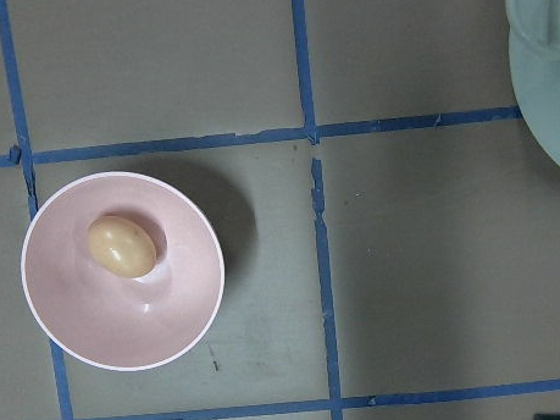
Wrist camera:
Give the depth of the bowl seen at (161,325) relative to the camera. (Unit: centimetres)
Roughly 47.1 cm.

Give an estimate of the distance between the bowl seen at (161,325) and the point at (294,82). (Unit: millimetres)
Around 228 mm, point to point.

